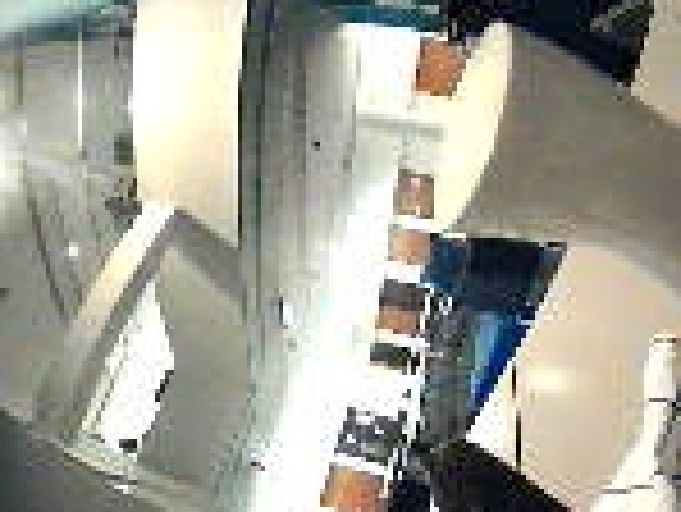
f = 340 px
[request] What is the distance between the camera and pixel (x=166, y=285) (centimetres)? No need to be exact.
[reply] Close to 433 cm.
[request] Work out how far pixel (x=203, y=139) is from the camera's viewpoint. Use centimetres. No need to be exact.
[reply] Approximately 374 cm.
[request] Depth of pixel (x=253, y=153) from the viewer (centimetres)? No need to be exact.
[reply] Depth: 403 cm.
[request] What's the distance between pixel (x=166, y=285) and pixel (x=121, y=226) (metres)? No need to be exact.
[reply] Roughly 1.35 m.
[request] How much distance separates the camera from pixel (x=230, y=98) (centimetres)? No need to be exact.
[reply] I'd estimate 350 cm.
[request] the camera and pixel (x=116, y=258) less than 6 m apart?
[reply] Yes.
